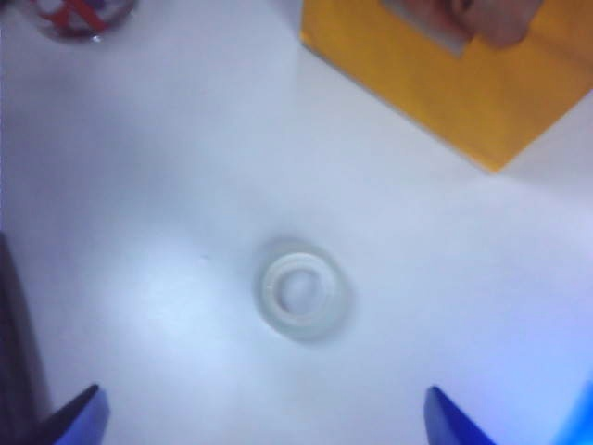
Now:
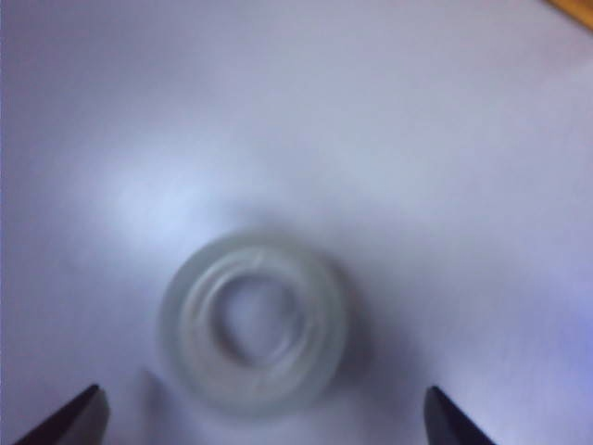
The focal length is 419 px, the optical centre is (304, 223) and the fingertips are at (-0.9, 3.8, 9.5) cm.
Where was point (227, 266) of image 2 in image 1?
[285, 263]
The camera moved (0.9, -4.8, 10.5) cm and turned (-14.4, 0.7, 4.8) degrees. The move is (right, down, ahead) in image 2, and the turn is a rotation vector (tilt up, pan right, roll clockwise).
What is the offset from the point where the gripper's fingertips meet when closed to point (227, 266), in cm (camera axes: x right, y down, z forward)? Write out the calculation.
Match in image 1: (285, 263)
Lens distortion: small
With the camera's turn undone = (285, 263) rotated by (14.4, -0.7, -4.8) degrees = (279, 159)
Parallax in y = 159 - 266 = -107 px
Pixels from centre = 159 - 223 = -64 px
Depth = (focal length × move down - pixels from centre × move ahead) / parallax = (419 × (-4.8) - (-64) × 10.5) / (-107) = (-2011.2 - (-672)) / (-107) = -1339.2 / (-107) = 12.5 cm
Right of the camera = (x - centre x) × depth / focal length = (227 - 304) × 12.5 / 419 = -2.3 cm
Down from the camera = (y - centre y) × depth / focal length = (266 - 223) × 12.5 / 419 = 1.3 cm
Offset = (right, down, depth) - fingertips = (-2.3, 1.3, 12.5) - (-0.9, 3.8, 9.5) = (-1.4, -2.5, 3.0) cm
Between the fingers? no
